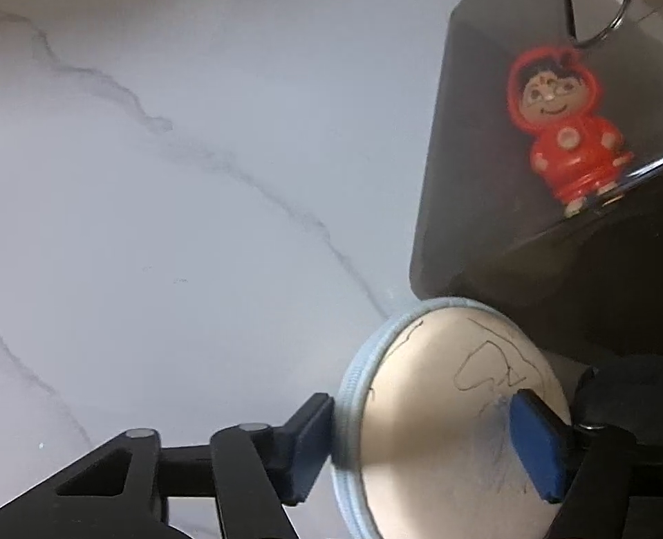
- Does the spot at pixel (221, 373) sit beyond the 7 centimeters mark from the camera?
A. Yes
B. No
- A
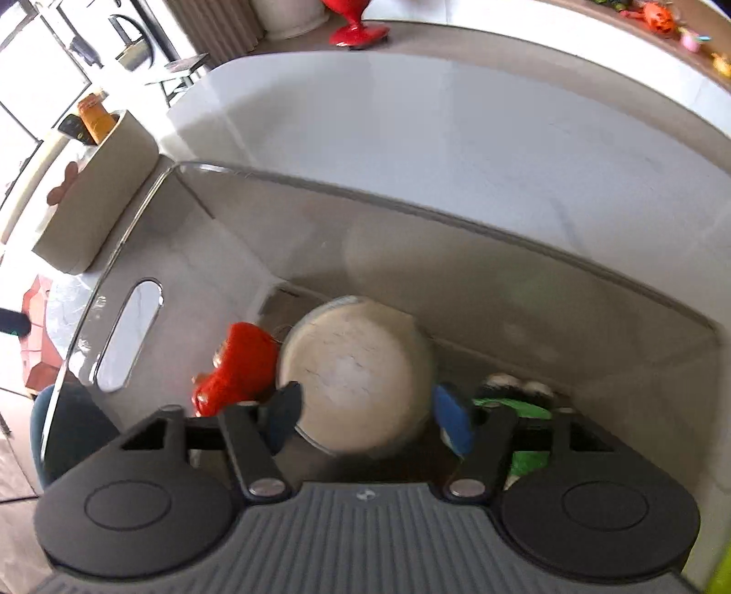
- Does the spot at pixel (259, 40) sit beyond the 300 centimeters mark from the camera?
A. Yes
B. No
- B
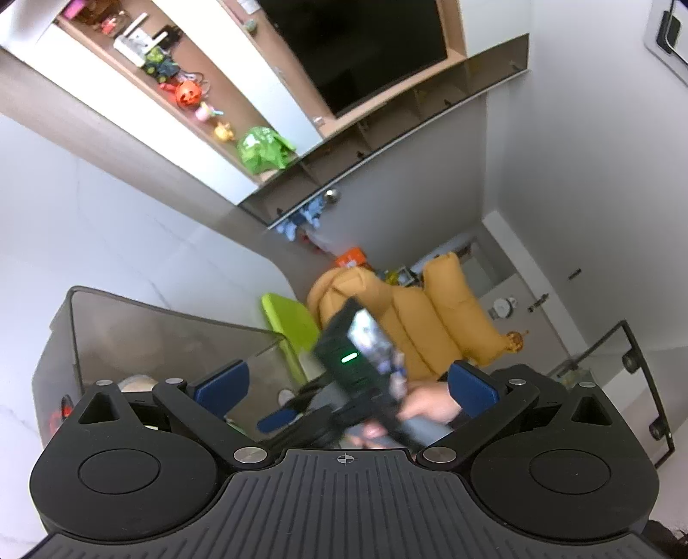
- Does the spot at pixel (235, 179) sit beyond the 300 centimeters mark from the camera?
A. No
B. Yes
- A
